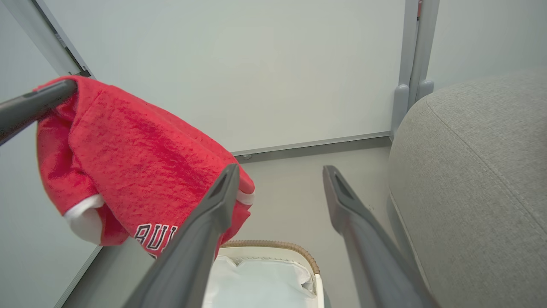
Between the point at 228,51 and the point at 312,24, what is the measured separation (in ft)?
0.781

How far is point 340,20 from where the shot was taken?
52.2 centimetres

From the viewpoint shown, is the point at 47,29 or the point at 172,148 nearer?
the point at 172,148

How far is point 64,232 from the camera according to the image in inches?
20.83

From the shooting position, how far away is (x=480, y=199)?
22.1cm

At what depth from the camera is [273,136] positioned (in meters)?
0.756

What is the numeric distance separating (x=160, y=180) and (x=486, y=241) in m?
0.318

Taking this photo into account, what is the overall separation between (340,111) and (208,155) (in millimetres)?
579

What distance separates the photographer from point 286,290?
0.422 metres

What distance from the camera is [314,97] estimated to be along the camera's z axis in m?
0.652

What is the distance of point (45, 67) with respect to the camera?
52.3cm

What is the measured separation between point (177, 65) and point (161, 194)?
587 millimetres

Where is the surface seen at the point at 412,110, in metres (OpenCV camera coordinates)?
(0.260, -0.080, 0.388)

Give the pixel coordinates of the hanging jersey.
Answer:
(127, 162)

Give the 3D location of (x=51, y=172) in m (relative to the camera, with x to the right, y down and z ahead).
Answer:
(-0.163, 0.014, 0.147)

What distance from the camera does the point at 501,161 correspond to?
21.9 cm

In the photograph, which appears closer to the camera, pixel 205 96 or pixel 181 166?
pixel 181 166

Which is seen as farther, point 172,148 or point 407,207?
point 407,207
